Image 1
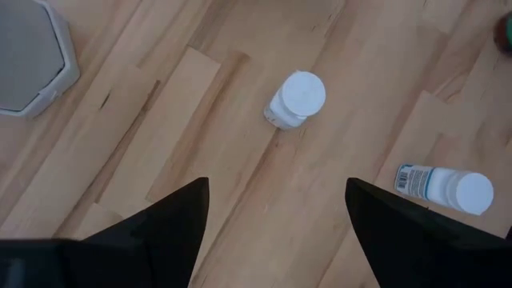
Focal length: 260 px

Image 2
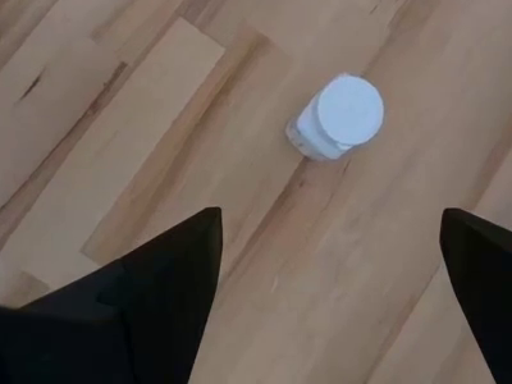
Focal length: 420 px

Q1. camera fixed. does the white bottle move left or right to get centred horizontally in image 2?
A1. left

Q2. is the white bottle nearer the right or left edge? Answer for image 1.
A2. right

